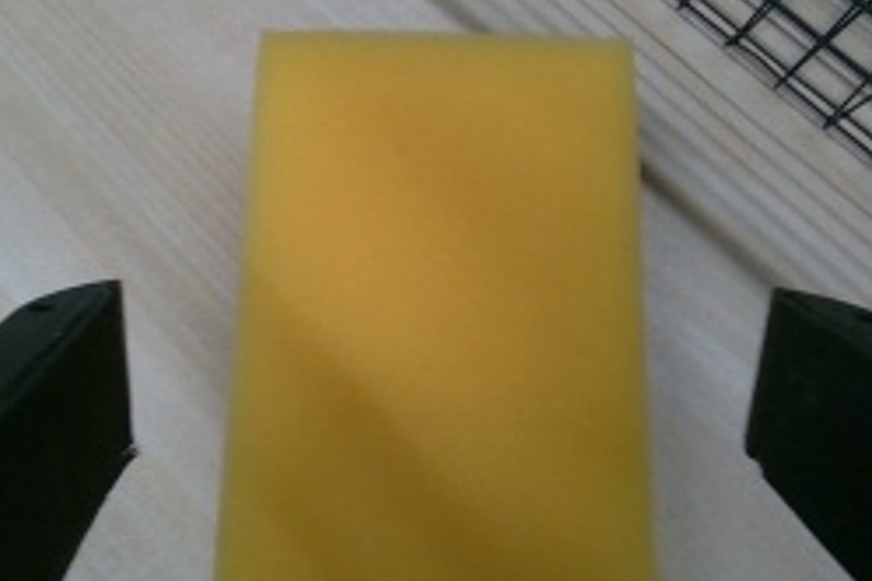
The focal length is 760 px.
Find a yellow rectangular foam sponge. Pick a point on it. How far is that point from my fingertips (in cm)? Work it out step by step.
Where the fingertips would meet: pixel (423, 306), depth ≈ 11.2 cm
Yellow rectangular foam sponge: pixel (439, 498), depth ≈ 12.1 cm
Ahead = object depth - fingertip depth = 12.1 - 11.2 = 0.9 cm
Right of the fingertips ≈ 0.3 cm
Down from the fingertips ≈ 3.1 cm
Total distance = sqrt(ahead^2 + right^2 + down^2) = sqrt(0.9^2 + 0.3^2 + 3.1^2) = 3.2 cm
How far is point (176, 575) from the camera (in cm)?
14.9
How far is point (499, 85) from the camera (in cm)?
13.6
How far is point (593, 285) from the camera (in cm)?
12.8
